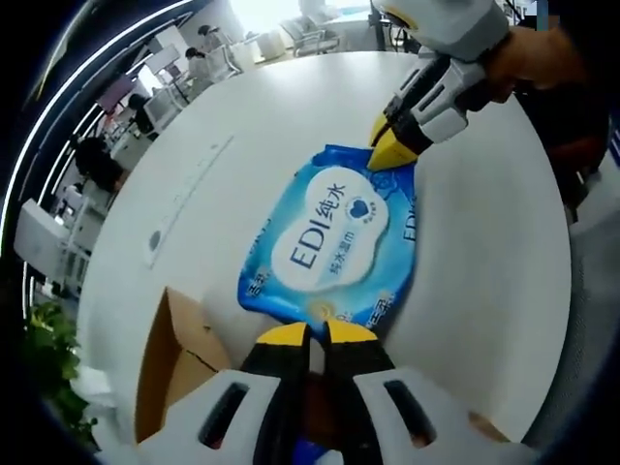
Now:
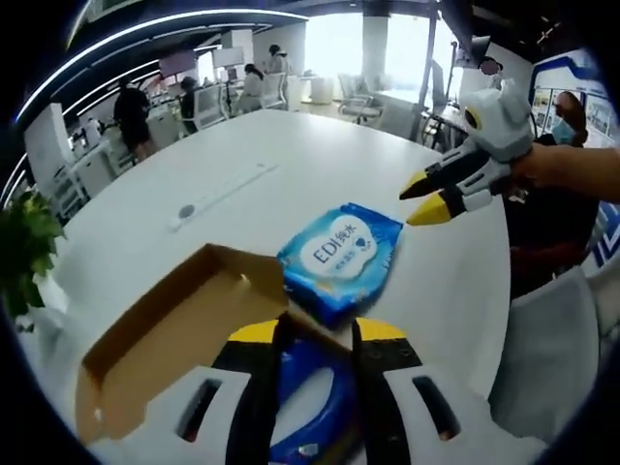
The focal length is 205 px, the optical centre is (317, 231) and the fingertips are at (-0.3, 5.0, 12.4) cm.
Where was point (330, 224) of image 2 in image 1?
[305, 193]
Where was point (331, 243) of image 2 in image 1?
[313, 228]
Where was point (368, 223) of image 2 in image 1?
[362, 170]
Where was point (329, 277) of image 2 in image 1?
[325, 290]
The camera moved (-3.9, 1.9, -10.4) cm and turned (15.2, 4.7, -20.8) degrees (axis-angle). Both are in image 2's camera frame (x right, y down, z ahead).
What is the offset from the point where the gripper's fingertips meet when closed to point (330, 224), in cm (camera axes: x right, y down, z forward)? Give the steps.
Same point in image 1: (305, 193)
Lens distortion: small
With the camera's turn undone = (305, 193) rotated by (-15.2, -4.7, 20.8) degrees = (293, 242)
Disparity in x = 293 − 330 = -37 px
Pixels from centre = 293 − 317 = -24 px
Depth = (focal length × move right − pixels from centre × move ahead) / disparity = (205 × (-3.9) − (-24) × (-10.4)) / (-37) = (-799.5 − 249.6) / (-37) = -1049.1 / (-37) = 28.4 cm
Right of the camera = (x − centre x) × depth / focal length = (330 − 317) × 28.4 / 205 = 1.8 cm
Down from the camera = (y − centre y) × depth / focal length = (224 − 231) × 28.4 / 205 = -1.0 cm
From the fingertips = (right, down, depth) − fingertips = (1.8, -1.0, 28.4) − (-0.3, 5.0, 12.4) = (2.1, -6.0, 16.0) cm
Is that point where the fingertips would close? no
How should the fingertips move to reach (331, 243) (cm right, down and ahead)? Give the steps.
Same point in image 1: (313, 228)
Lens distortion: small
With the camera's turn undone = (313, 228) rotated by (-15.2, -4.7, 20.8) degrees = (287, 278)
Disparity in x = 287 − 331 = -44 px
Pixels from centre = 287 − 317 = -30 px
Depth = (focal length × move right − pixels from centre × move ahead) / disparity = (205 × (-3.9) − (-30) × (-10.4)) / (-44) = (-799.5 − 312) / (-44) = -1111.5 / (-44) = 25.3 cm
Right of the camera = (x − centre x) × depth / focal length = (331 − 317) × 25.3 / 205 = 1.7 cm
Down from the camera = (y − centre y) × depth / focal length = (243 − 231) × 25.3 / 205 = 1.5 cm
From the fingertips = (right, down, depth) − fingertips = (1.7, 1.5, 25.3) − (-0.3, 5.0, 12.4) = (2.0, -3.5, 12.9) cm
Is that point where the fingertips would close? no
